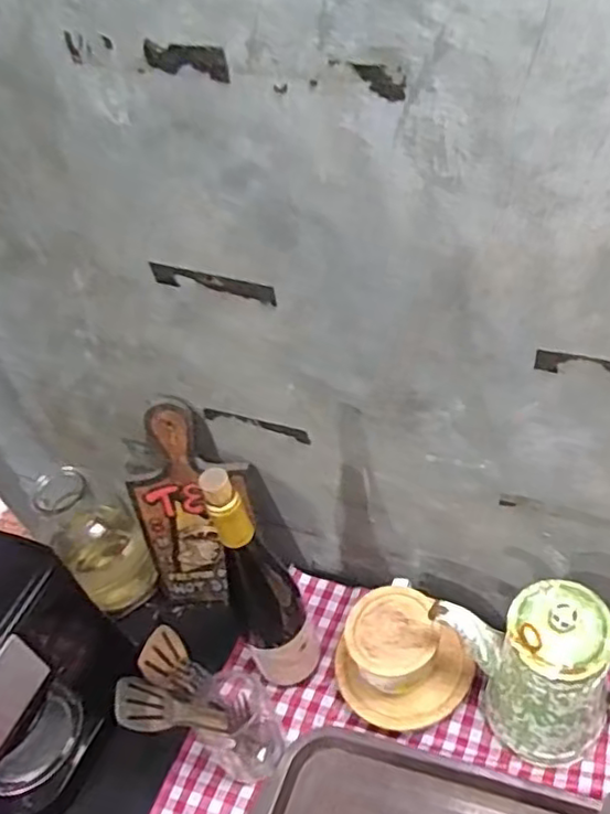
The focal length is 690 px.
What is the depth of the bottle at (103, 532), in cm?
84.0
